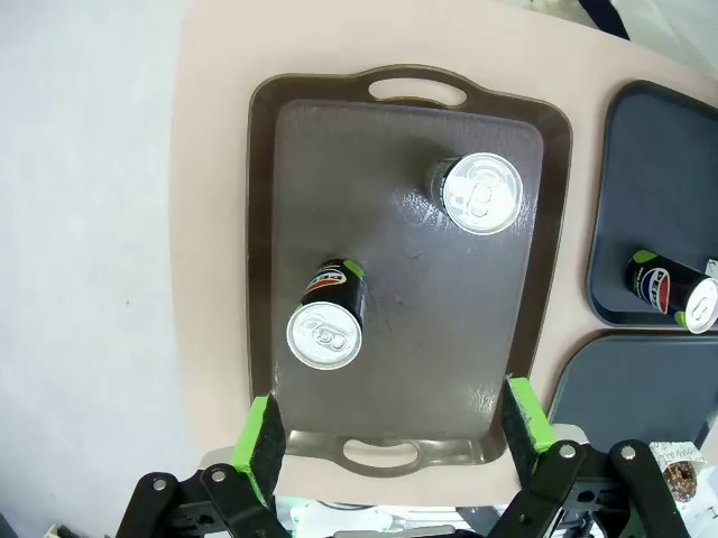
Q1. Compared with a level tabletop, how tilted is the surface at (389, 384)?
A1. 0 degrees

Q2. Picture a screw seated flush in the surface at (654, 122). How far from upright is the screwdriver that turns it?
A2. 0 degrees

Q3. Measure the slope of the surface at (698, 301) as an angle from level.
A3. 2 degrees

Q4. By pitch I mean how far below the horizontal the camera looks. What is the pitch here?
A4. 74 degrees

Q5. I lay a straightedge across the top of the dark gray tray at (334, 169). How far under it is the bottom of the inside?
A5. 1.9 cm

